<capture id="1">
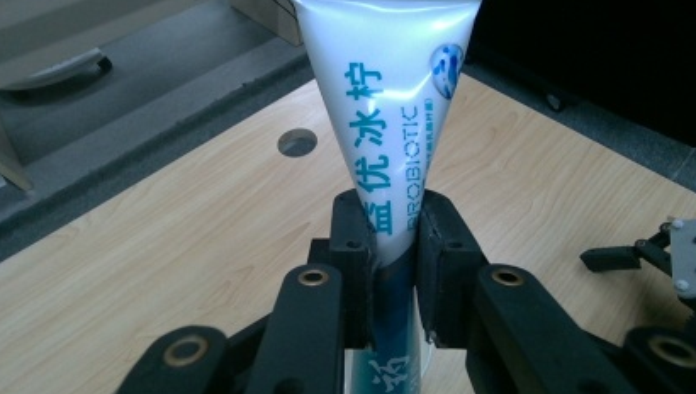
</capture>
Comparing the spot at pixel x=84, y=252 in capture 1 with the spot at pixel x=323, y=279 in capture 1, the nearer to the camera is the spot at pixel x=323, y=279 in capture 1.
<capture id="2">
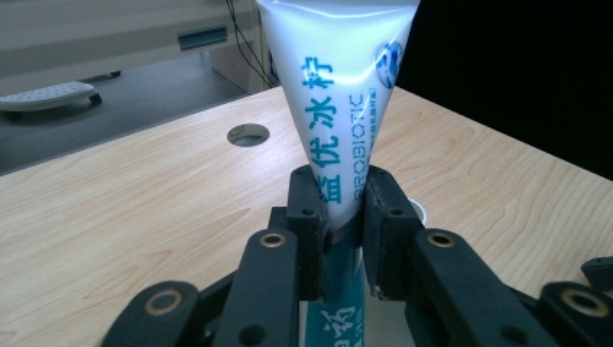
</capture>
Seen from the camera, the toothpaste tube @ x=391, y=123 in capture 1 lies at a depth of 78 mm.
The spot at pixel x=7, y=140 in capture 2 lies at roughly 1333 mm from the camera.
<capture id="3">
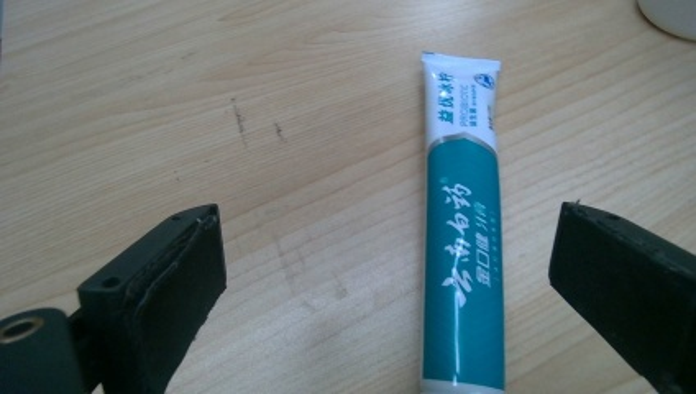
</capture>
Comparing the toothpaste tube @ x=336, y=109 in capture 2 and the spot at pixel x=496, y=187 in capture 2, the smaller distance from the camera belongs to the toothpaste tube @ x=336, y=109 in capture 2.
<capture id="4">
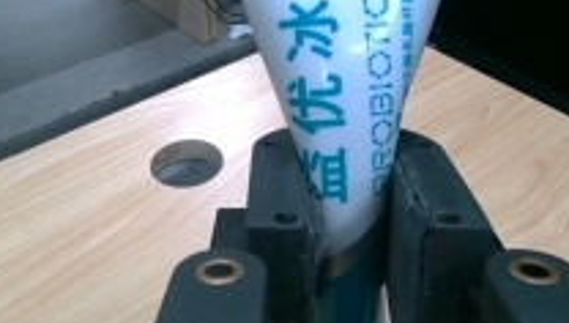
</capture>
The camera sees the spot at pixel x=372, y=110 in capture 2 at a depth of 79 mm.
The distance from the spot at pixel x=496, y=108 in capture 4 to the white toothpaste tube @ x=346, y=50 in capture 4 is 400 mm.
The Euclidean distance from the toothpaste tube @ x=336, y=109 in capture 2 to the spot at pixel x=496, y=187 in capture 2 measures 292 mm.
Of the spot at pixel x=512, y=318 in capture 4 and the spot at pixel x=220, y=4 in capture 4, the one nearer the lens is the spot at pixel x=512, y=318 in capture 4.
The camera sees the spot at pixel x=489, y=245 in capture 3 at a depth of 150 mm.
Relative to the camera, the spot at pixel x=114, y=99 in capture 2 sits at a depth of 1634 mm.
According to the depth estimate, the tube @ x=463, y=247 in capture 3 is 147 mm from the camera.
